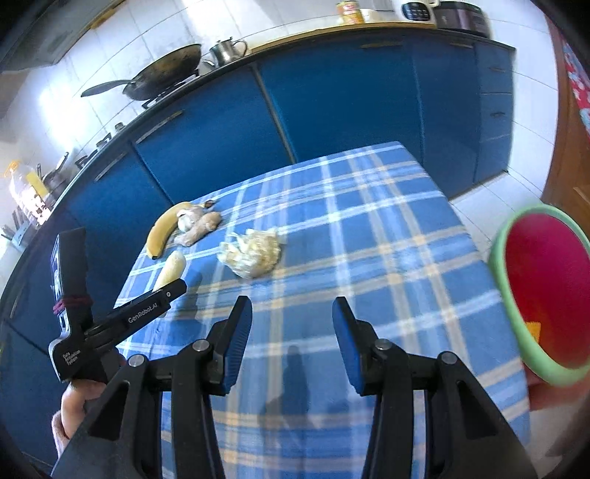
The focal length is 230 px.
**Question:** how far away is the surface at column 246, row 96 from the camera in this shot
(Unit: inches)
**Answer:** 18.4 inches

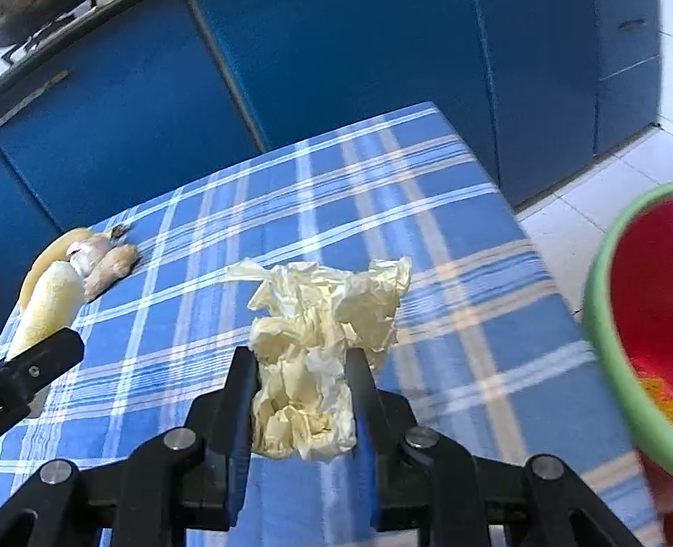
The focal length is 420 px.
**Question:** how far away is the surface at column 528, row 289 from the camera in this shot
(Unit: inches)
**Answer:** 9.0 inches

